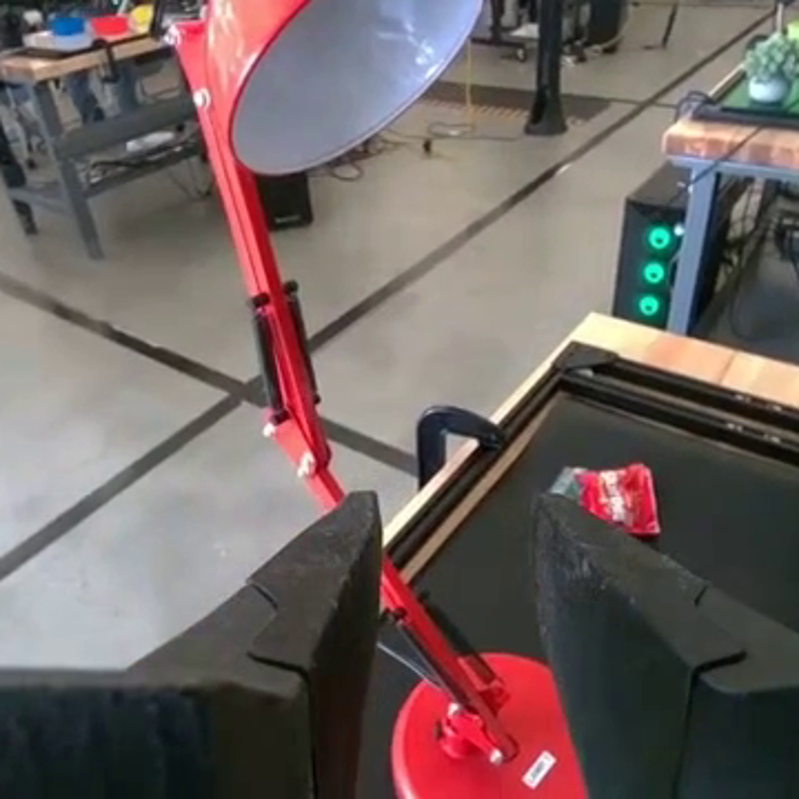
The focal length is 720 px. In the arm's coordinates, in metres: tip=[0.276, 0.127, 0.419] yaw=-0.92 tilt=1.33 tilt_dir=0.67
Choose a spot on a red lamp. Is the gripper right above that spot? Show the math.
Red lamp: at (307, 67)
Where the gripper would land: below the image
Gap right in the image ≈ -0.044 m
Gap up in the image ≈ 0.227 m
Image right, in the arm's axes = (cos(yaw), sin(yaw)) = (cos(-0.92), sin(-0.92)) = (0.606, -0.796)
Image up, in the arm's axes = (-sin(yaw), cos(yaw)) = (0.796, 0.606)
Move = gap right * image right + gap up * image up = -0.044 * (0.606, -0.796) + 0.227 * (0.796, 0.606) = (0.154, 0.173) m
Target = tip + move = (0.276, 0.127) + (0.154, 0.173) = (0.430, 0.300) m
Distance to move = sqrt(0.154^2 + 0.173^2) = 0.232 m
Lined up (within 0.02 m)? 0.232 >= 0.02, so no
